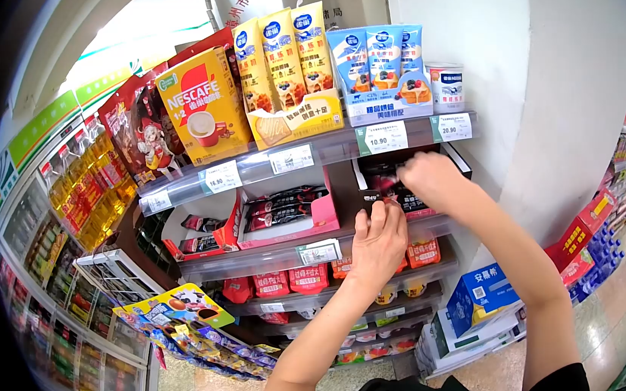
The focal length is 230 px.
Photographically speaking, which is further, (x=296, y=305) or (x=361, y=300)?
(x=296, y=305)

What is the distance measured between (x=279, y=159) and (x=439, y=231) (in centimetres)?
39.0

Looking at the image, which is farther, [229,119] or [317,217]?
[317,217]

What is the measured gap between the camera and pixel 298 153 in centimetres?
31.8

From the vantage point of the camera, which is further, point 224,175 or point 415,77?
point 224,175

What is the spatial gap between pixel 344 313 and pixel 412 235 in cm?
27.3

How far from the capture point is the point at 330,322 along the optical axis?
0.965 feet

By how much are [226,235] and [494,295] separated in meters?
0.631

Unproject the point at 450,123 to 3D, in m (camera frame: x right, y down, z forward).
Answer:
(0.197, -0.109, 0.287)

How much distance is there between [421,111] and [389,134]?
0.061 metres

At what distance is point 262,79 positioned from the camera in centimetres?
27.4

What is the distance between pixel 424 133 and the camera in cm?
29.7

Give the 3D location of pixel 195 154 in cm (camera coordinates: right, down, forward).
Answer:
(-18.2, -6.3, 32.2)

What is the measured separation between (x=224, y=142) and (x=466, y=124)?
1.171 ft

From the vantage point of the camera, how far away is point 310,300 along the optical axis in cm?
57.3

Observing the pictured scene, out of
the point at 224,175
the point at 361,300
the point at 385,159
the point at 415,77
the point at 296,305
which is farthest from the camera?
the point at 296,305

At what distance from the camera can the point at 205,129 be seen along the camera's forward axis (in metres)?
0.294

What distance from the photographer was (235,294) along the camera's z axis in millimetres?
529

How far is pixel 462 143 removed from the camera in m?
0.412

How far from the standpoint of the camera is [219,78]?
248mm

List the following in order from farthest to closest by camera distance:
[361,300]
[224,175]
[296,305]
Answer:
[296,305], [224,175], [361,300]

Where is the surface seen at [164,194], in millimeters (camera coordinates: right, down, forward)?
(-268, -5, 355)

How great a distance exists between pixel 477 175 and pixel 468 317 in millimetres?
388
